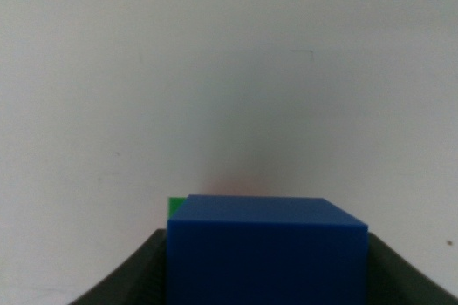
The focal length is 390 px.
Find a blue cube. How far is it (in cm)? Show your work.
Location: (267, 254)
Edge pixels: (167, 253), (366, 253)
Size in the image = 366 - 167 = 199 px
Physical size ≈ 5.3 cm
Depth = focal length × physical size / size in the image = 390 × 5.3 / 199 = 10.4 cm
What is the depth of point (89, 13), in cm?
26.7
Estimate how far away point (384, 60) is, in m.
0.271
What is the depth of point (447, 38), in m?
0.276
